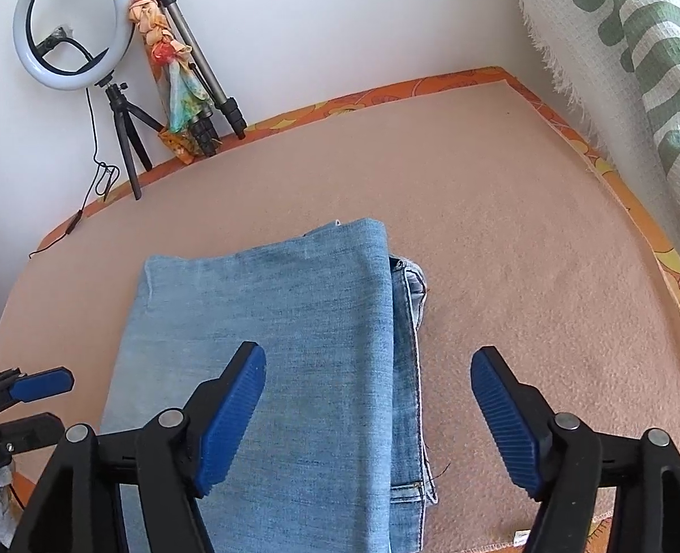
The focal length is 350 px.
**So which is further, the point at (265, 55) or the point at (633, 153)?
[1] the point at (265, 55)
[2] the point at (633, 153)**
[1] the point at (265, 55)

**So which is further, the point at (664, 301) or the point at (301, 518)?
[1] the point at (664, 301)
[2] the point at (301, 518)**
[1] the point at (664, 301)

**So which is further, the point at (333, 266) or the point at (124, 262)?
[1] the point at (124, 262)
[2] the point at (333, 266)**
[1] the point at (124, 262)

